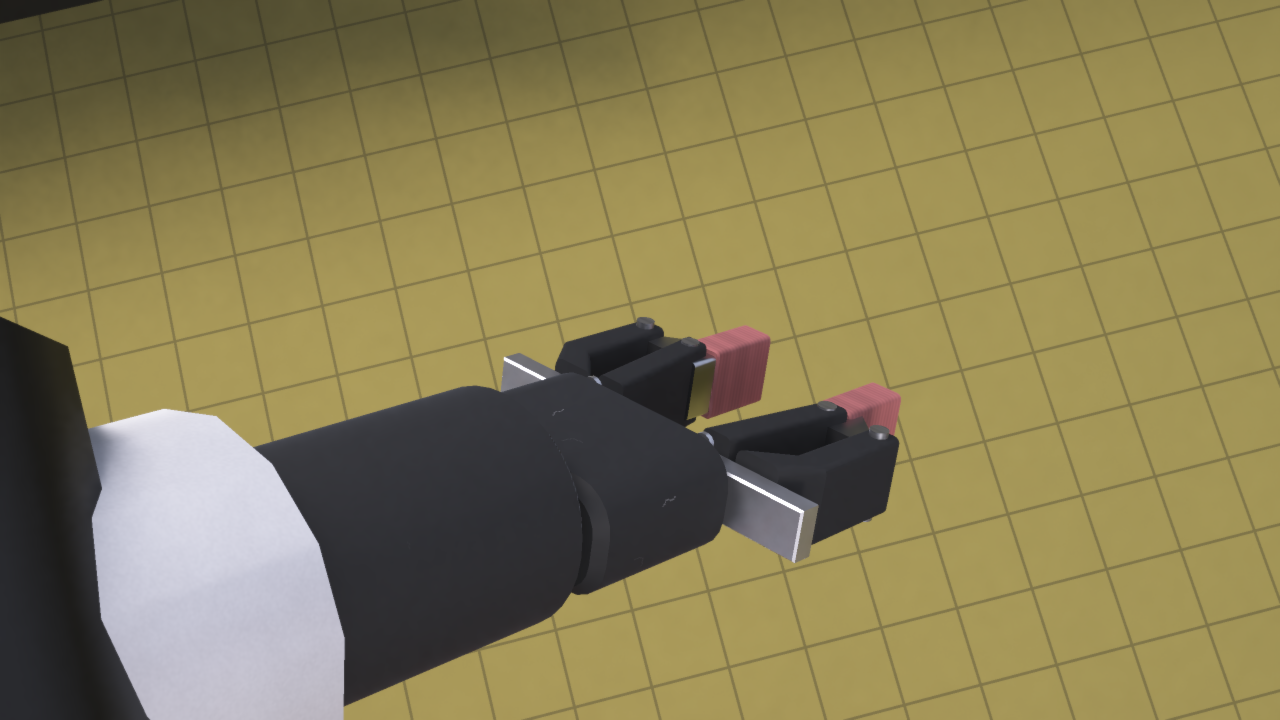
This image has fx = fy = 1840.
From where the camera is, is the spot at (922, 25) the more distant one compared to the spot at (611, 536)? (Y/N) Y
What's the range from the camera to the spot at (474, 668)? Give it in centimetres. I'd say 62.8 cm.
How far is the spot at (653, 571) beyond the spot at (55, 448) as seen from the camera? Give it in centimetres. That's about 35.4 cm.
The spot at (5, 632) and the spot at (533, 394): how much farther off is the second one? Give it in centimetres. 14.4 cm farther.
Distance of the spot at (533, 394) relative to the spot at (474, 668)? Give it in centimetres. They're about 24.8 cm apart.
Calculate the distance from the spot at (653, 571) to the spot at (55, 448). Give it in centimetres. Somewhere around 37.1 cm.
